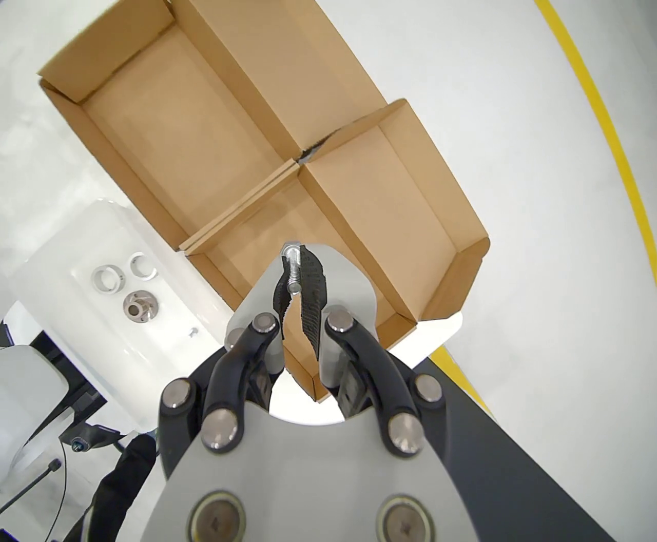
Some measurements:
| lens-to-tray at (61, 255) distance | 390 mm. |
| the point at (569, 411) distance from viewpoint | 1463 mm. |
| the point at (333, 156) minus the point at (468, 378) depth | -974 mm. |
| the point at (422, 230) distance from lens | 454 mm. |
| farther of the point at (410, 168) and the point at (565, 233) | The point at (565, 233). |
